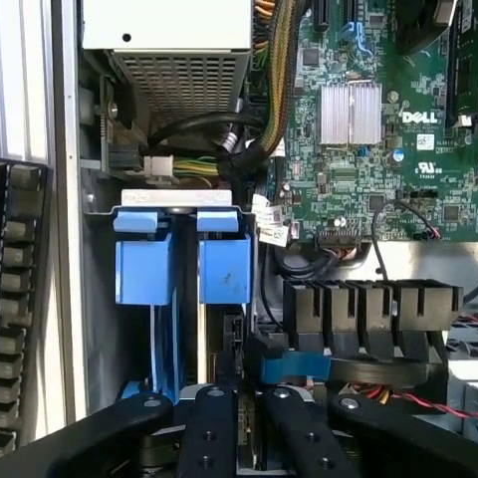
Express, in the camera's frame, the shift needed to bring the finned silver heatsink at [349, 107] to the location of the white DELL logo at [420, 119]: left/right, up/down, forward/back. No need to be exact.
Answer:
6 cm right / 1 cm down / 1 cm forward.
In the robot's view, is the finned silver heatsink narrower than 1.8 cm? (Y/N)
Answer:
N.
